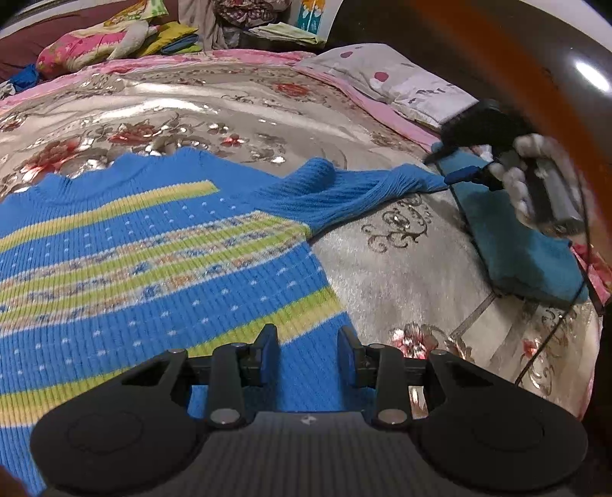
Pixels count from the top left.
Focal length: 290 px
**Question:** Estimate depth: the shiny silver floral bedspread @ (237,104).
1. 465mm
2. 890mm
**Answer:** 1

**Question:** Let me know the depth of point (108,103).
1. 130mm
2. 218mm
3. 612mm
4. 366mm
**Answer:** 4

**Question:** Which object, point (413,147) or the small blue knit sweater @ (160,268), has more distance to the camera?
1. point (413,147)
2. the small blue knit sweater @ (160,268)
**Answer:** 1

